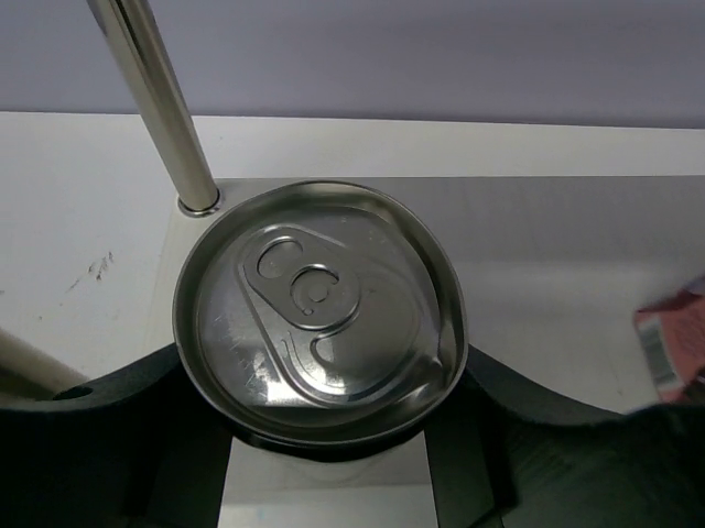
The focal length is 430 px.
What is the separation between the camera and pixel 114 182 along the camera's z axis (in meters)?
0.380

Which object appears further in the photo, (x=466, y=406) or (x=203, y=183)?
(x=203, y=183)

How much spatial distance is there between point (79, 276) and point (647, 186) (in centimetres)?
43.5

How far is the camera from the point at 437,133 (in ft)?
1.382

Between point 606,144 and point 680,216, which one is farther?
point 606,144

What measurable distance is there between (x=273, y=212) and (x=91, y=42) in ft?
1.254

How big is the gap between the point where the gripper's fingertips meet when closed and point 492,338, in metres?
0.138

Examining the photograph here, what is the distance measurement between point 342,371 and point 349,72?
36.9 cm

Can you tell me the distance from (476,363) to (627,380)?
0.199 metres

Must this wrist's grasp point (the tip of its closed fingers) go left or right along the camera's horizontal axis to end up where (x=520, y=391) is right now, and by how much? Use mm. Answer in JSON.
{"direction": "right", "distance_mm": 38}

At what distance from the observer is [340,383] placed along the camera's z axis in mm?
76

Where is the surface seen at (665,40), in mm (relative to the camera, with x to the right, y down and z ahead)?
(267, -192, 362)

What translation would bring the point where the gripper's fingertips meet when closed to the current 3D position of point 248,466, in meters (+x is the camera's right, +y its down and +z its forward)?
(-0.045, 0.082, 0.065)

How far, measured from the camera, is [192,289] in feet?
0.291

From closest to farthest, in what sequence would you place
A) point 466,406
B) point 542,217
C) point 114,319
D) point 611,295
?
point 466,406
point 611,295
point 542,217
point 114,319

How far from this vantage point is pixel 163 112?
0.723 feet

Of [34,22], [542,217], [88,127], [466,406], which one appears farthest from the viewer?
[88,127]

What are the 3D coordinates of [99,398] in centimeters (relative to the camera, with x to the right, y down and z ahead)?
(-4.2, 2.2, 7.1)

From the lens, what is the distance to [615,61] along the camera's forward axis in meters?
0.379

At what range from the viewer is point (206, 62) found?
1.246ft

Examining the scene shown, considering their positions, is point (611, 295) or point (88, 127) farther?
point (88, 127)

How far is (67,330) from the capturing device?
31.2 centimetres

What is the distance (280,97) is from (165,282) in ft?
0.765

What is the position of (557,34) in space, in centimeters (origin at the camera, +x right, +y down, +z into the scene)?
(17.4, -19.5, 35.8)

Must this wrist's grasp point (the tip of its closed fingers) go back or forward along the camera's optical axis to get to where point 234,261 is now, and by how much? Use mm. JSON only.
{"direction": "back", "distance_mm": 61}

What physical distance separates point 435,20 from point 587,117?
0.648 feet

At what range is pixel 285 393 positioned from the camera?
7.8 cm
